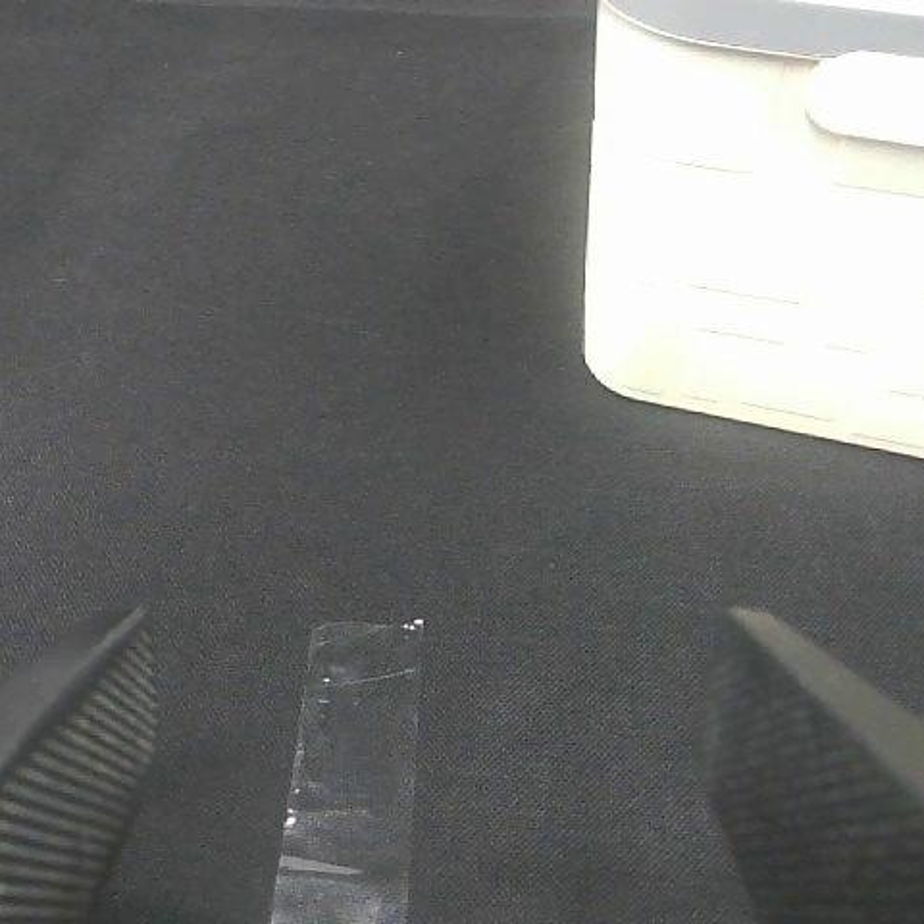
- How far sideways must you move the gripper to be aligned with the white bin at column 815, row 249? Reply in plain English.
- The sideways correction needed to align the end effector with the white bin at column 815, row 249 is 14.8 cm right.
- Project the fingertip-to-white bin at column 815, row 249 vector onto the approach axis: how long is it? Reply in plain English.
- Looking down the gripper's axis, the fingertips are behind the white bin at column 815, row 249 by 25.5 cm.
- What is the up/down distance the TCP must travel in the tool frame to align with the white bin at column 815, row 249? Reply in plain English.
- From the hand camera's perspective, the white bin at column 815, row 249 is offset from the gripper centerline by 0.6 cm up.
